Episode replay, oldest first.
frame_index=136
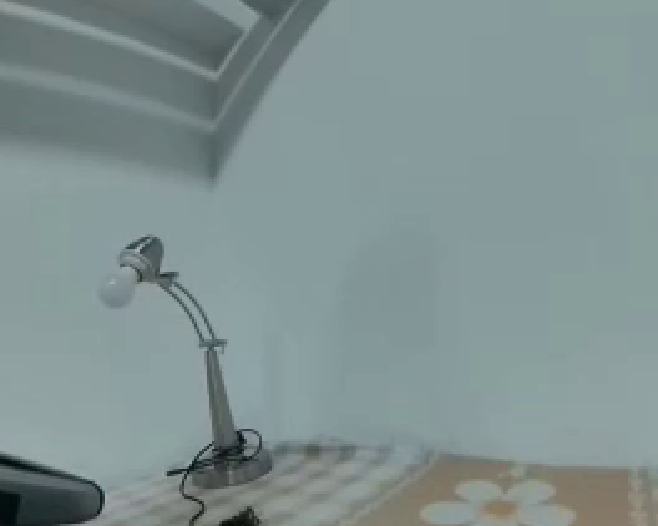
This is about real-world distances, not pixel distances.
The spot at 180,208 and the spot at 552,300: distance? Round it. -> approx. 34 in
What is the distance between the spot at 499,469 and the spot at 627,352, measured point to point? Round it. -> approx. 10 in
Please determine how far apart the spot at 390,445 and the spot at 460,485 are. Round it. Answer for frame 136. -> approx. 8 in
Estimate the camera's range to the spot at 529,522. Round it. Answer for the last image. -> approx. 11 in
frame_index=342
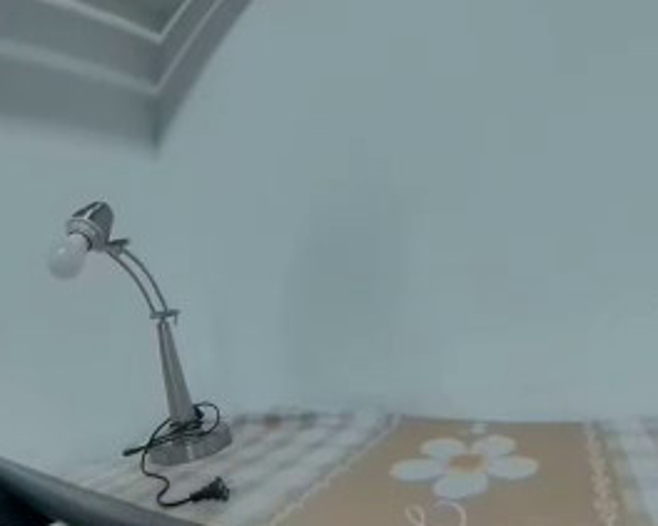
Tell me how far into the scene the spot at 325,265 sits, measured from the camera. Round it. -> approx. 28 in
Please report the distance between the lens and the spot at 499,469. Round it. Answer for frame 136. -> approx. 17 in
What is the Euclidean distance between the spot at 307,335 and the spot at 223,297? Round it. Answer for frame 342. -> approx. 9 in
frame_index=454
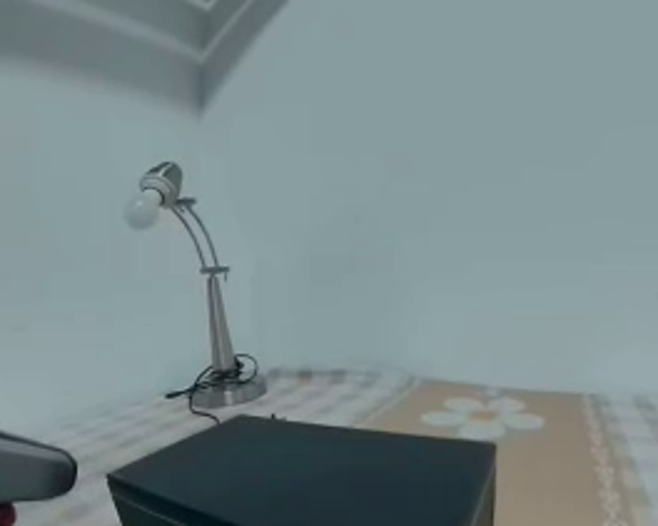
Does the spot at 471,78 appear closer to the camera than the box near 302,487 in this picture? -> no
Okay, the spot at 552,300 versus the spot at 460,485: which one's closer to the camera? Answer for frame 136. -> the spot at 460,485
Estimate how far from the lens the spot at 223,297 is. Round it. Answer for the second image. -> approx. 33 in
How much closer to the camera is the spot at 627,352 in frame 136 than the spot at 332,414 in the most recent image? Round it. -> 5 in
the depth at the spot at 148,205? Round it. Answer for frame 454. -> approx. 21 in
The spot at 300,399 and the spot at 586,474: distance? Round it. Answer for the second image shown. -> approx. 21 in
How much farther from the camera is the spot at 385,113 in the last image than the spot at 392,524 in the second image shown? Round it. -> 19 in
